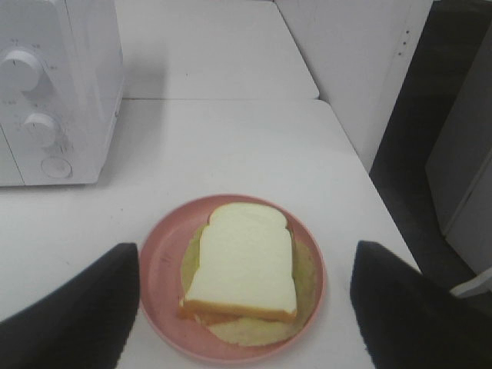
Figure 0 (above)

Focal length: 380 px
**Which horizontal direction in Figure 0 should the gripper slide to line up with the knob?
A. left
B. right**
A

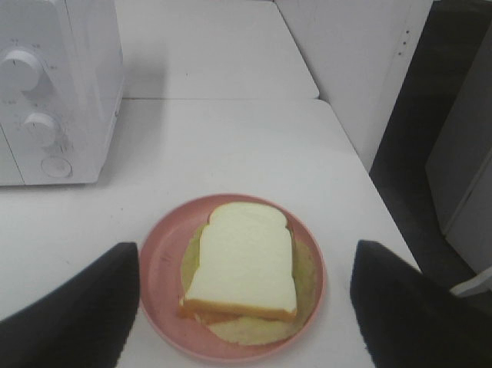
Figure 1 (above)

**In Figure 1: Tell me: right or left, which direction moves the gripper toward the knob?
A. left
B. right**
A

